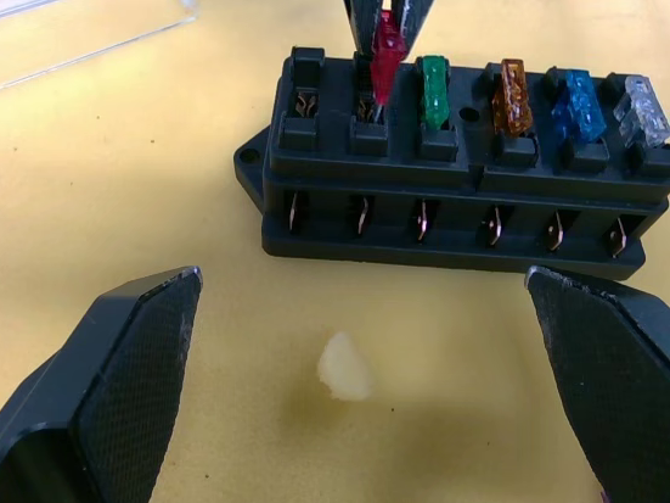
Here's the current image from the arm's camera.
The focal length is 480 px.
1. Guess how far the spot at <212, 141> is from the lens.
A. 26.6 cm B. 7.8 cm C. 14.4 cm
C
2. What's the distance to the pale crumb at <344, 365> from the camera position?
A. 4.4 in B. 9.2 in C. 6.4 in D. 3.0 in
A
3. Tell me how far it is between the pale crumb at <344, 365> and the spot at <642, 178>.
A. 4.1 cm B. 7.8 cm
B
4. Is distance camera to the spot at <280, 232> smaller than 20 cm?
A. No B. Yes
B
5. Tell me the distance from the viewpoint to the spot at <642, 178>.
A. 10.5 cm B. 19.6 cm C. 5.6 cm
A
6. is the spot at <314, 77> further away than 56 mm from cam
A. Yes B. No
A
